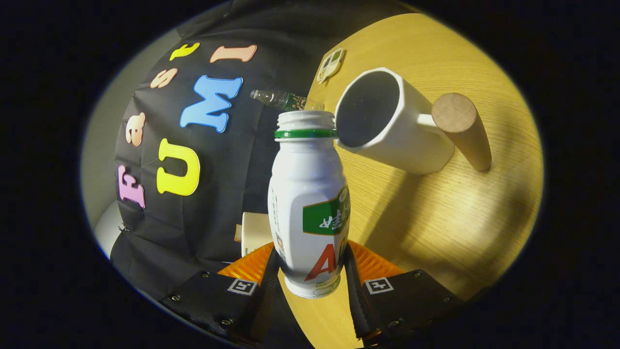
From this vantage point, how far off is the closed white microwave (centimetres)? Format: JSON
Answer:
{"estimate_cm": null}
Find the depth of point (249, 266). Use centimetres. Format: JSON
Answer:
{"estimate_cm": 8.9}
Estimate how far from the lens point (267, 140) is. Use centimetres. Format: JSON
Answer:
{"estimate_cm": 75.1}
Does the gap between the lens and the wooden table at (435, 218) exceed 7 cm? Format: JSON
Answer:
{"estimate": true}
Camera distance of the white plastic bottle (centimetres)? Format: JSON
Answer:
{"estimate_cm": 8.4}
